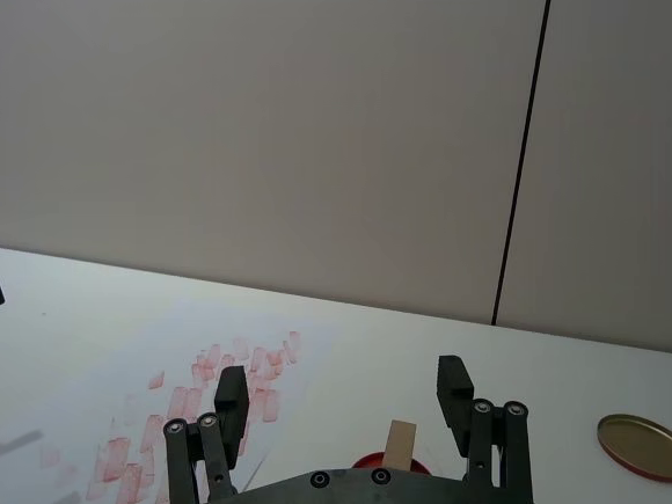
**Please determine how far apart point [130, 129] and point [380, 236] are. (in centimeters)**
Close to 34.2 cm.

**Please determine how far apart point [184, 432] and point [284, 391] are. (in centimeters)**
Close to 29.3 cm.

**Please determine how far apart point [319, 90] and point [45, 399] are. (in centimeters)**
Close to 39.6 cm.

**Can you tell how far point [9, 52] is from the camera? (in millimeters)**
About 577 mm from the camera.

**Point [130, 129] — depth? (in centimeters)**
Close to 56.9 cm.

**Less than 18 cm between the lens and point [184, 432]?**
Yes

